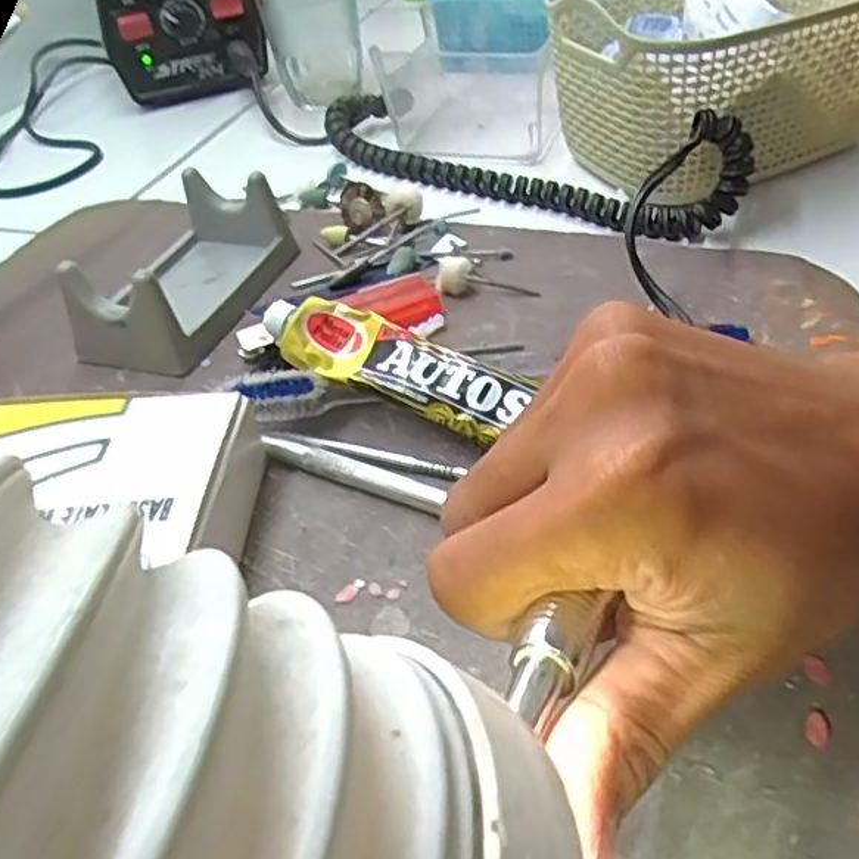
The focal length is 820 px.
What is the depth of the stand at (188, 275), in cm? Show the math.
Edges: (77, 357), (279, 206)
Physical span ≈ 10.7 cm
Span in pixels = √((279 − 77)² + (357 − 206)²) = 252 px
Distance = focal length × physical span / span in pixels = 820 × 10.7 / 252 = 34.8 cm
